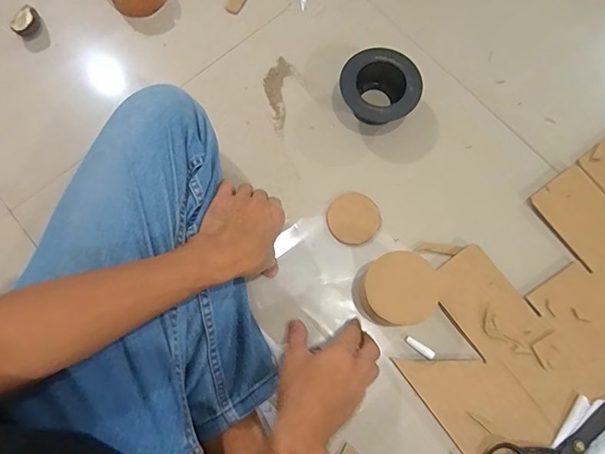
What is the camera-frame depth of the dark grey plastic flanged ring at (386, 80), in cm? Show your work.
Edge pixels: (339, 86), (422, 86)
True size across the line of sight ≈ 11.6 cm
Size in pixels = 422 − 339 = 83 px
Focal length ≈ 430 px
Depth = focal length × true size ÷ size in pixels = 430 × 11.6 ÷ 83 = 60.1 cm
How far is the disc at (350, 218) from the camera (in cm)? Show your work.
Edge pixels: (325, 218), (381, 218)
True size across the line of sight ≈ 7.5 cm
Size in pixels = 381 − 325 = 56 px
Depth = focal length × true size ÷ size in pixels = 430 × 7.5 ÷ 56 = 57.6 cm
